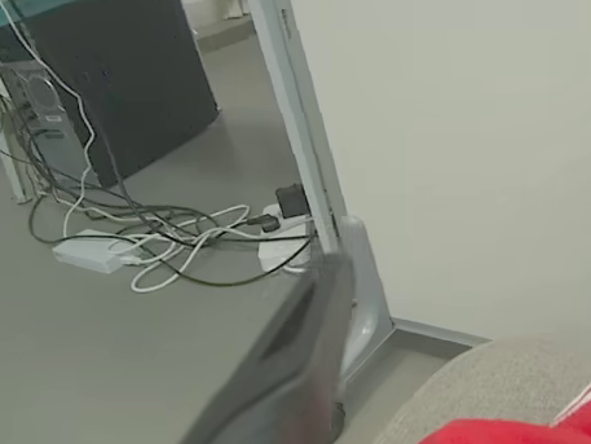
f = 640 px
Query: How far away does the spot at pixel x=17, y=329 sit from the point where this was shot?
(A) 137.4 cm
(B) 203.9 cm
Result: A
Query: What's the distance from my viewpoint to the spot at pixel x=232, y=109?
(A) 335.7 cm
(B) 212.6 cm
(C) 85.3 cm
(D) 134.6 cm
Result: B
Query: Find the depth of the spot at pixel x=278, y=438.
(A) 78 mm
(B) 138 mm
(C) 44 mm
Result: A
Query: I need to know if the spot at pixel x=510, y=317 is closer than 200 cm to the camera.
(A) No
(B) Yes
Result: B
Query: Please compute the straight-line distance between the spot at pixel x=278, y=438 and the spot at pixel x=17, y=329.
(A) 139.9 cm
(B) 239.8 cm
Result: A
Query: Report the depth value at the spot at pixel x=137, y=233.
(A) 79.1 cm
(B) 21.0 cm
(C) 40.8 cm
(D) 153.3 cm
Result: D
